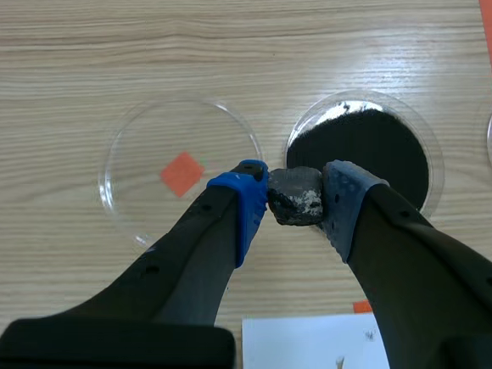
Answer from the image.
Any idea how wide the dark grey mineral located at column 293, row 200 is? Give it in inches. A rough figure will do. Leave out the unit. 1
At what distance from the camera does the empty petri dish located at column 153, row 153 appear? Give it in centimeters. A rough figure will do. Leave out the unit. 19
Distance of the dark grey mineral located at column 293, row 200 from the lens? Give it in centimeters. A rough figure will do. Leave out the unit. 15
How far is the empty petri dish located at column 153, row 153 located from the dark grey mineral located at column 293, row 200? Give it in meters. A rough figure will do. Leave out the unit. 0.09
